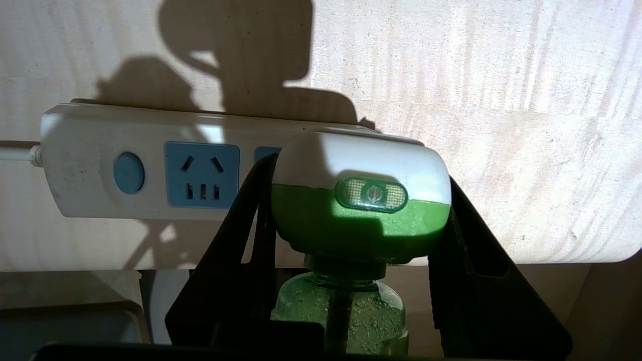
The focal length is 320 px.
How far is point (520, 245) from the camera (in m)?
0.246
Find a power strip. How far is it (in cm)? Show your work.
Pixel: (141, 163)
Edge pixels: (204, 219), (207, 113)
Span in pixels = √((207 - 204)² + (219 - 113)²) = 106 px
True span ≈ 5.6 cm
Depth = focal length × true span / span in pixels = 320 × 5.6 / 106 = 16.9 cm
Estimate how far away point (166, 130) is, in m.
0.156
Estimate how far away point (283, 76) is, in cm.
17.8
